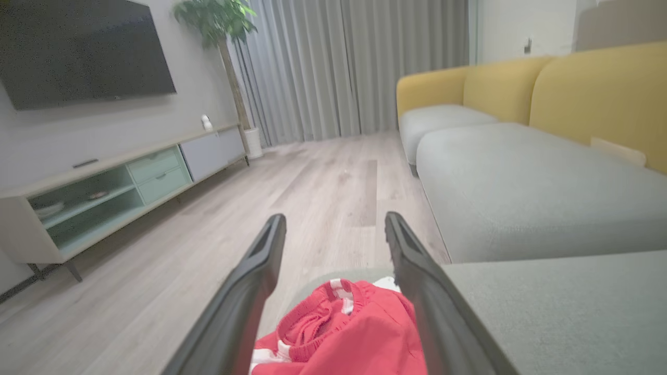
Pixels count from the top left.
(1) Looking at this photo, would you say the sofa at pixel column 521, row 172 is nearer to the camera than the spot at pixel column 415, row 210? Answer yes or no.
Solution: yes
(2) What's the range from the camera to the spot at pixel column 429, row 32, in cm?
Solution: 315.6 centimeters
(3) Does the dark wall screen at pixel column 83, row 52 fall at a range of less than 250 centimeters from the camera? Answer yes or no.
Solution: yes
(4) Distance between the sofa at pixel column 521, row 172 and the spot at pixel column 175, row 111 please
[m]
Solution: 2.843 meters
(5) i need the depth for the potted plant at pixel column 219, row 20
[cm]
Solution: 269.9 centimeters
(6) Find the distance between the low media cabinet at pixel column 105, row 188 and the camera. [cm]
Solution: 160.0 centimeters
